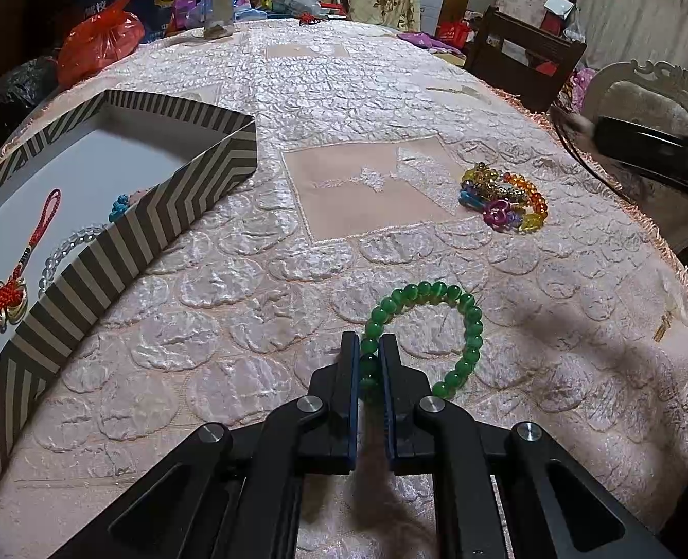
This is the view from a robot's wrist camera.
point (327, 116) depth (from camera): 26 cm
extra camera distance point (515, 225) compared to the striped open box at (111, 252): 8 cm
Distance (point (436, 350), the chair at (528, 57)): 105 cm
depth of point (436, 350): 13 cm
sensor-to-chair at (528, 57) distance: 68 cm
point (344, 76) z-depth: 33 cm
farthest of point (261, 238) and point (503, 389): point (261, 238)
